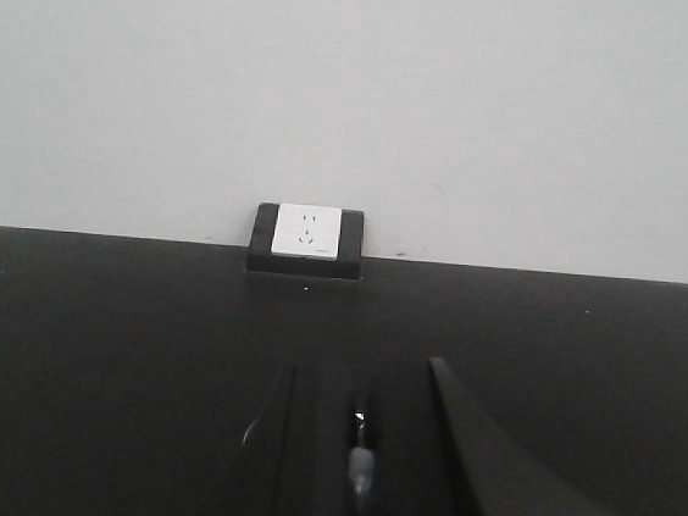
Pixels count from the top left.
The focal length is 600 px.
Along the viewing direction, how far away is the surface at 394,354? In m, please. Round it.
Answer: I'd say 0.61 m.
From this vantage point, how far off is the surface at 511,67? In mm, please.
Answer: Depth: 751 mm.
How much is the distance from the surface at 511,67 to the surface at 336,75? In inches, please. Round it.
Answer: Somewhere around 9 in.
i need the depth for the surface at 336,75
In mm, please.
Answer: Around 768 mm.
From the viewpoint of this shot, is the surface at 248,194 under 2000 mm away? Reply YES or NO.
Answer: YES.
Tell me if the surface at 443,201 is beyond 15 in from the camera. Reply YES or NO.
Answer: YES.
